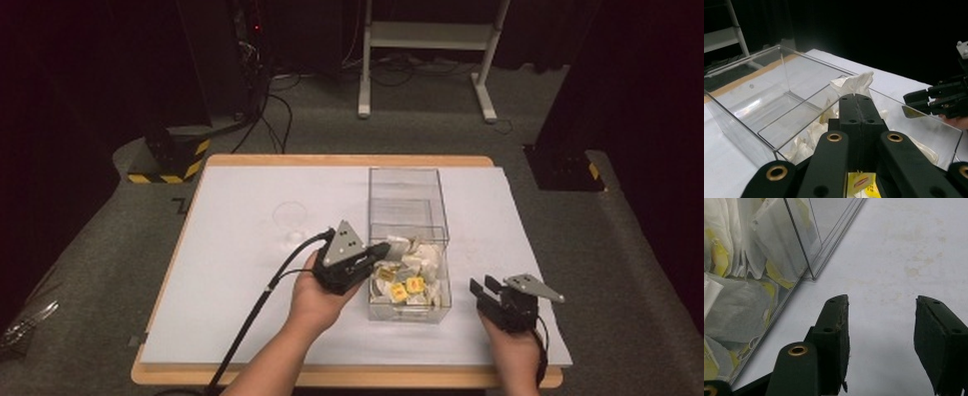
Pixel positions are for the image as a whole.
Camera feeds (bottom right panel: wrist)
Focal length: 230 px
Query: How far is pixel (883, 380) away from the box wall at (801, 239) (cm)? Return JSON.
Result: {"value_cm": 10.3}
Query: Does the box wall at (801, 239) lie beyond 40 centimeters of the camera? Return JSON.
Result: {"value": false}
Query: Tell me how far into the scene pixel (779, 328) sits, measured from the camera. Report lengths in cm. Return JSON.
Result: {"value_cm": 16.3}
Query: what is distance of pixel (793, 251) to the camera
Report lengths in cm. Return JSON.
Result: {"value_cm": 16.8}
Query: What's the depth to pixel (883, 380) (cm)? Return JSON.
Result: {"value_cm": 12.3}
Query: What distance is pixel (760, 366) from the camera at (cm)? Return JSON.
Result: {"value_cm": 14.6}
